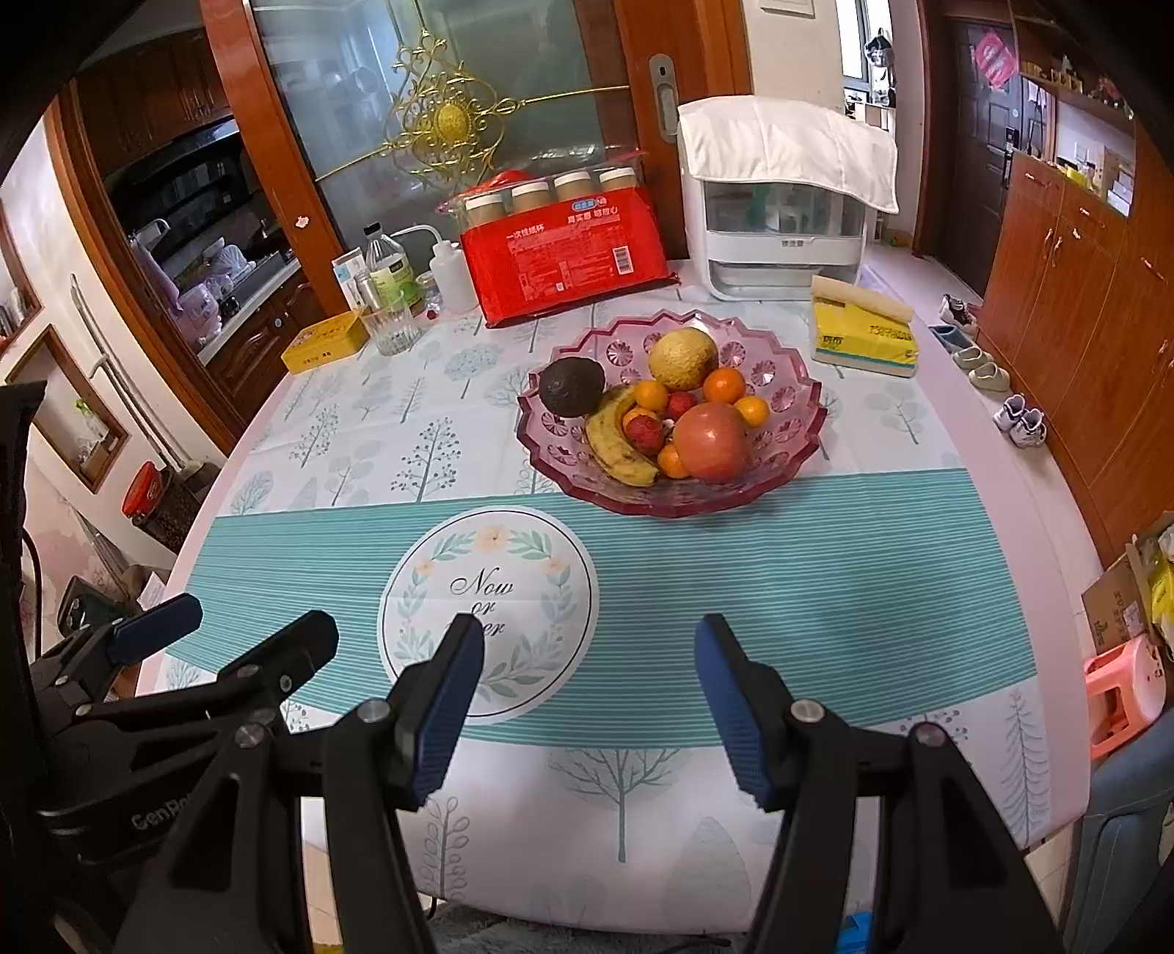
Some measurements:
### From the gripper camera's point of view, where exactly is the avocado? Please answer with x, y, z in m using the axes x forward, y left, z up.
(0.387, 0.014, 0.108)

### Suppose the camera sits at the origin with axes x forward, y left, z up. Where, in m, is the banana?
(0.384, -0.021, 0.045)

